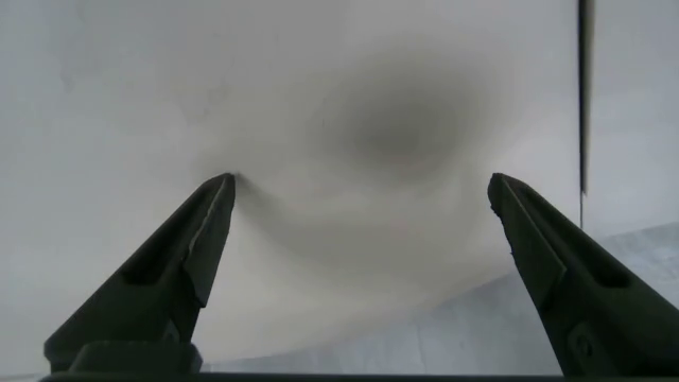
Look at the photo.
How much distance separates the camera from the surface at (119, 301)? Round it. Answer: Around 7 centimeters
